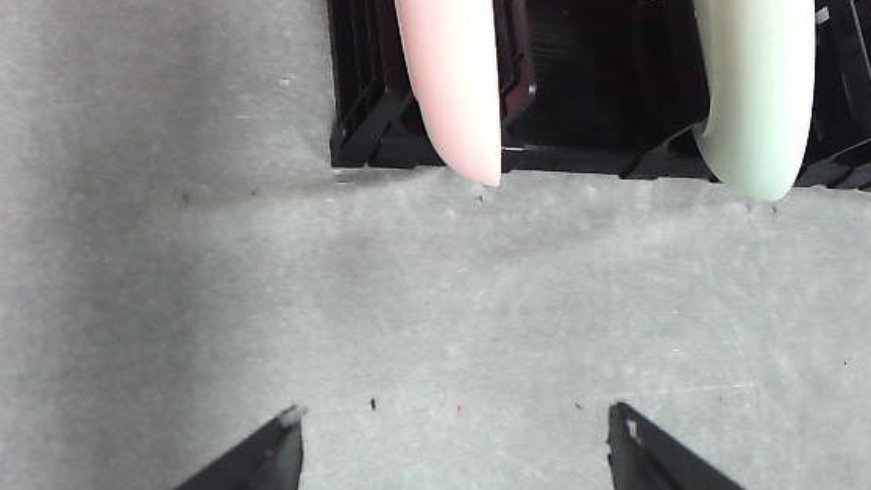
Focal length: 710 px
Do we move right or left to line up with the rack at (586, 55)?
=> Right.
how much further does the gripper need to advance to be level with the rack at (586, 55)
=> 335 mm.
